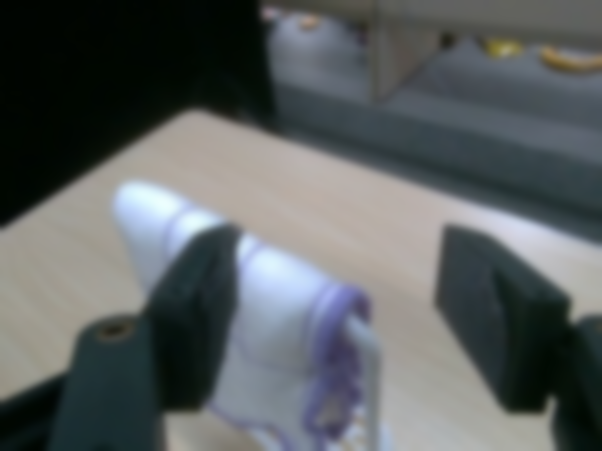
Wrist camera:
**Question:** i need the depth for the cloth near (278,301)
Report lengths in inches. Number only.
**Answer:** 6.0

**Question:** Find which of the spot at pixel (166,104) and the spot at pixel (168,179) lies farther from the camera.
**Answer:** spot at pixel (166,104)

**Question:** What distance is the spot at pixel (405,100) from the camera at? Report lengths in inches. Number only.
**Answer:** 69.7

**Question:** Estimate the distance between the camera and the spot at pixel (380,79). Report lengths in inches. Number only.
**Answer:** 67.5

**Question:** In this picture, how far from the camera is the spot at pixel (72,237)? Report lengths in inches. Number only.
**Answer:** 19.2

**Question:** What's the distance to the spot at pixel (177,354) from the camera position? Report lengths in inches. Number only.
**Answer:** 2.7

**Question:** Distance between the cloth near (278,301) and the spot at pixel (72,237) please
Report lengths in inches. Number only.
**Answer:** 16.8

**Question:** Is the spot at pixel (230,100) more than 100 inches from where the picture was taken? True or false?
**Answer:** false

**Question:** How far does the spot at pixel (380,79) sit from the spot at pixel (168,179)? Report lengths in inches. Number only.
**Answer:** 54.9

